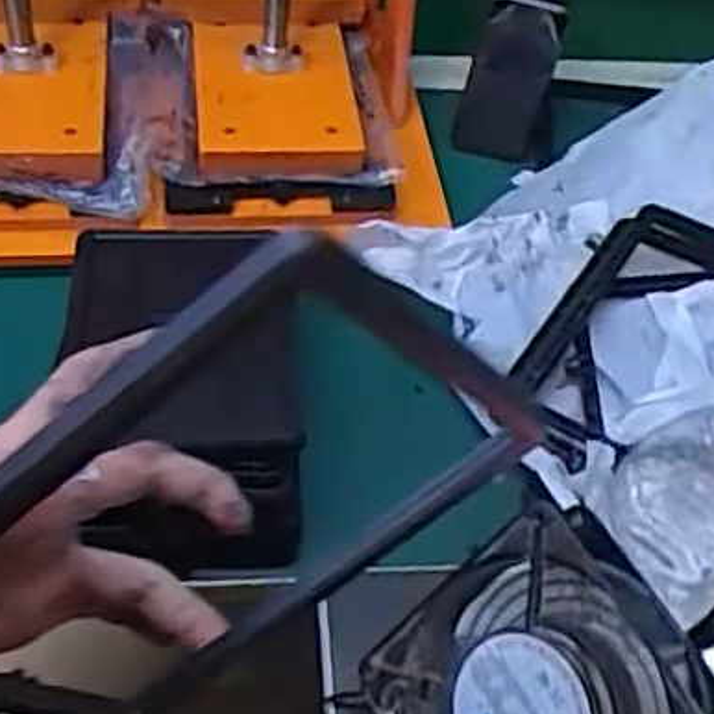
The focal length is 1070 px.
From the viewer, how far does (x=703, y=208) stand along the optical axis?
2.148 feet

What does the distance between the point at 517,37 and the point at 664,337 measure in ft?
0.83

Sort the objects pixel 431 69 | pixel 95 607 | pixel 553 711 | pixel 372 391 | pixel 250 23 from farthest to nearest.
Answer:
pixel 431 69 → pixel 250 23 → pixel 372 391 → pixel 553 711 → pixel 95 607

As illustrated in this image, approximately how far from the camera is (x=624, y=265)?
2.141ft

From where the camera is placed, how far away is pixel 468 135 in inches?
29.49

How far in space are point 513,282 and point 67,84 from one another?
12.21 inches

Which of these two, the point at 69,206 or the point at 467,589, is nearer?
the point at 467,589

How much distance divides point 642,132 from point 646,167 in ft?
0.09

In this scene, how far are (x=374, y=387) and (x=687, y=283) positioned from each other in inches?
7.95

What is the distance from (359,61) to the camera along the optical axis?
2.420ft

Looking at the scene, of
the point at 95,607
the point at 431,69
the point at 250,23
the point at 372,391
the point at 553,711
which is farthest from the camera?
the point at 431,69

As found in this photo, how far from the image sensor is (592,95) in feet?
2.72

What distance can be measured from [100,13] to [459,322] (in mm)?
336

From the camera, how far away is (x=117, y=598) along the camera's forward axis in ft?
1.13

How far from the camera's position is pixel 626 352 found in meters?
0.64

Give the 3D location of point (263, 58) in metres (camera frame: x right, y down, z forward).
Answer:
(-0.062, -0.198, 0.688)

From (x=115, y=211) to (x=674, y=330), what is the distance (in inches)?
13.24

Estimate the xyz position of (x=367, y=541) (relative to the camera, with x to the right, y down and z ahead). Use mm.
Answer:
(3, 51, 311)

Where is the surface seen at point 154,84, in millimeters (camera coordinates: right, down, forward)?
(-139, -188, 716)

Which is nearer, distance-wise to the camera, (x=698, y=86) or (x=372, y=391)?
(x=372, y=391)

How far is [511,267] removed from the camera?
2.194 feet

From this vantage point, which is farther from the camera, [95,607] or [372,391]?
[372,391]

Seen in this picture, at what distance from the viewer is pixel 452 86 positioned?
0.81m
